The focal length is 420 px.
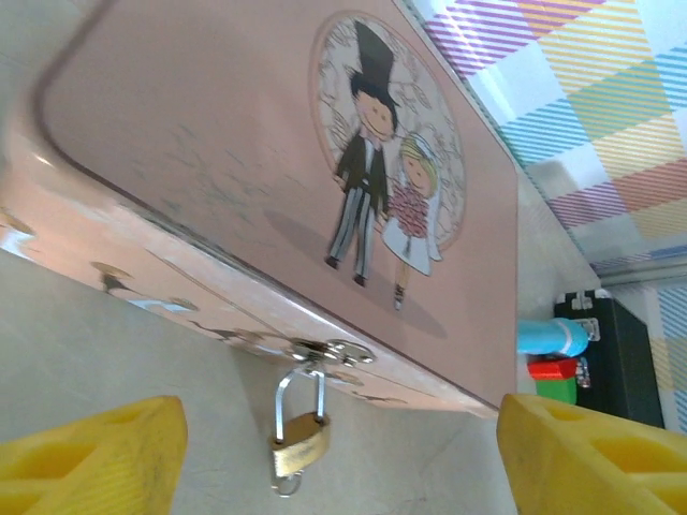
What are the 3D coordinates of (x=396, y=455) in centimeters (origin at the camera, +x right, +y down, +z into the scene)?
(3.9, 13.0, 27.7)

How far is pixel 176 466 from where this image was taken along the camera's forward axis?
0.293ft

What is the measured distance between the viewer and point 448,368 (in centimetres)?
18.6

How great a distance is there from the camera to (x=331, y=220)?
0.497 feet

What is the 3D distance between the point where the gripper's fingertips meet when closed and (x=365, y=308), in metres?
0.065

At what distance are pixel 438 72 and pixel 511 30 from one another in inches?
11.17

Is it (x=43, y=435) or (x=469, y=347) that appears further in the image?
(x=469, y=347)

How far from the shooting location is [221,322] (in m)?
0.171

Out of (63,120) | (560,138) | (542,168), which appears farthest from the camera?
(542,168)

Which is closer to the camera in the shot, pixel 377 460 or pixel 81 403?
pixel 81 403

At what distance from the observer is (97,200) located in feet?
0.335

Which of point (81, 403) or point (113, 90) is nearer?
point (113, 90)

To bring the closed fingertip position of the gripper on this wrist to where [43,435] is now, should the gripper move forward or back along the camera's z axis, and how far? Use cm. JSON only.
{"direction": "back", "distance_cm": 2.1}

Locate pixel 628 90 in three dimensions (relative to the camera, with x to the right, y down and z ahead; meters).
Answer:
(0.336, -0.194, 0.481)

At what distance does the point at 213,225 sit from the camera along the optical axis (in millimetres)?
117

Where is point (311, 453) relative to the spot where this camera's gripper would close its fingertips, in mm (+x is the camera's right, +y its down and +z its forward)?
(-13, 57, 107)

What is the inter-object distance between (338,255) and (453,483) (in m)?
0.253

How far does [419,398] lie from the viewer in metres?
0.213

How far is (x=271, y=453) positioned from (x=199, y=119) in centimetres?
16.5

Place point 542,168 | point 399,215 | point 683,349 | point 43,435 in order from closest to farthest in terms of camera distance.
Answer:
point 43,435
point 399,215
point 542,168
point 683,349

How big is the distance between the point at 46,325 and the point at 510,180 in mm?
271

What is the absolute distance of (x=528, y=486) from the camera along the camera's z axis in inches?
3.16

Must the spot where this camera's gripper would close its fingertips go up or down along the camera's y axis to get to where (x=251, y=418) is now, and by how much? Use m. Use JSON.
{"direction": "down", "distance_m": 0.044}

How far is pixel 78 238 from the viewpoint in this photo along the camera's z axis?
12.5cm

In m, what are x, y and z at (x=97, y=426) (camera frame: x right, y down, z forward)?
(-0.043, 0.030, 0.075)

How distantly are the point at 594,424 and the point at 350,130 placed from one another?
132mm

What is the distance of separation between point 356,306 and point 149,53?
10.1 cm
